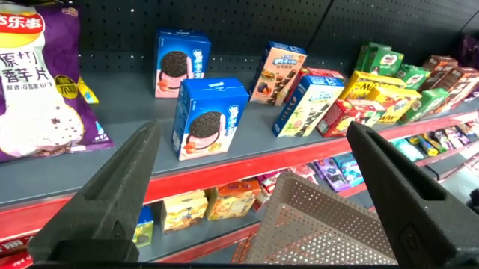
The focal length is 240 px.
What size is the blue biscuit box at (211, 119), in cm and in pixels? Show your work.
Real size ≈ 10.8 cm
Edges: (174, 119), (239, 119)
Size in the image = 239 - 174 = 65 px
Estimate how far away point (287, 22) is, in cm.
66.3
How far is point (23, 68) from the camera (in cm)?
29.3
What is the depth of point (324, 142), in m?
0.58
